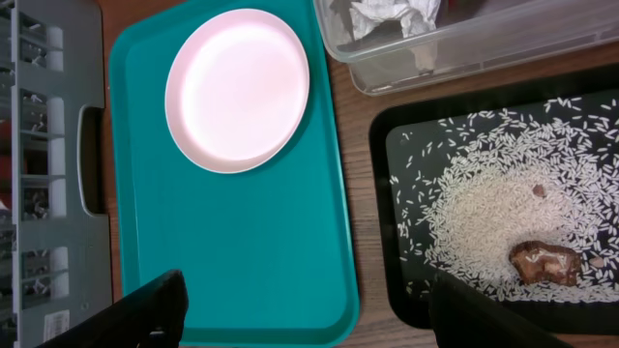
Prompt: Please identify which of the white plate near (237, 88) and the teal tray near (248, 228) is closest to the gripper fingertips.
Response: teal tray

Prompt: If the end effector travels 170 millimeters straight along where it's pointed, does it stop short of the black tray near (568, 318)? True or false?
Response: False.

Prompt: Shift the hand to face the black tray near (568, 318): how much over and up or down? In millimetres, please. Digits only. Positive means right and up.
Response: 209, -139

